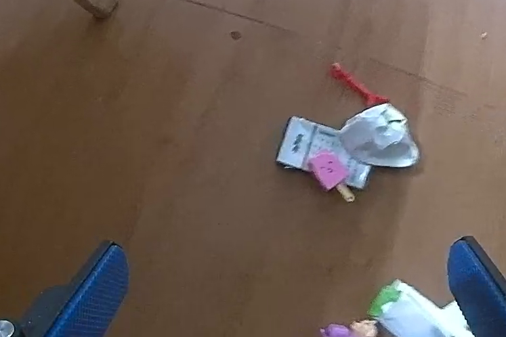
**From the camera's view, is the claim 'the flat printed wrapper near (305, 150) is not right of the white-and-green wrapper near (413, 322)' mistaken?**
no

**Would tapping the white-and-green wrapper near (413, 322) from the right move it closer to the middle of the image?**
yes

